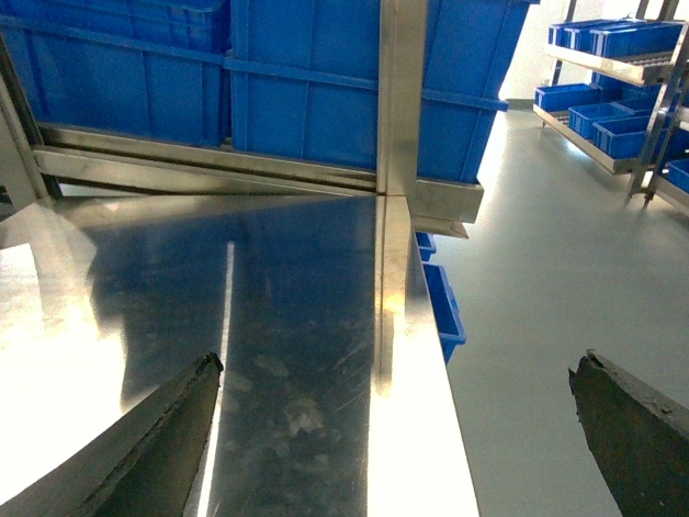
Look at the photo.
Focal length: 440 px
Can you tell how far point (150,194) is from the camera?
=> 30.7 in
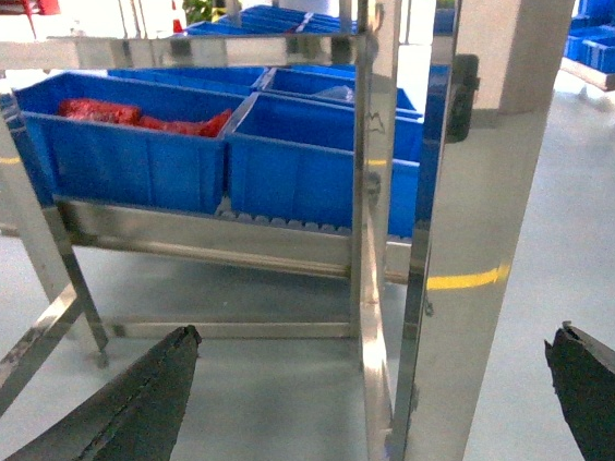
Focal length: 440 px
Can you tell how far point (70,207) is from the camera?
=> 35.0 in
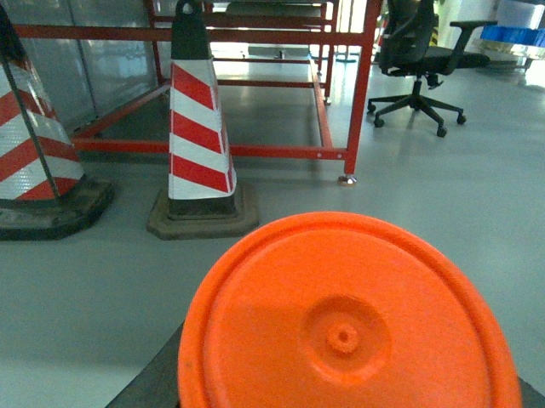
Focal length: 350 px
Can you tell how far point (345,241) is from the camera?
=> 2.8 in
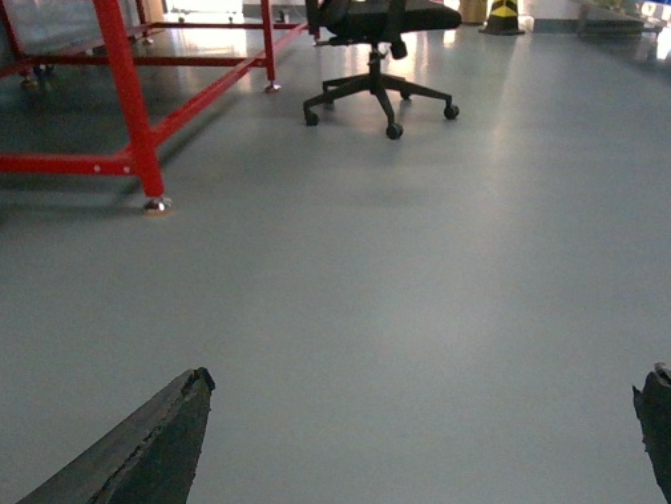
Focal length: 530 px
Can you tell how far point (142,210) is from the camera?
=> 60.4 in
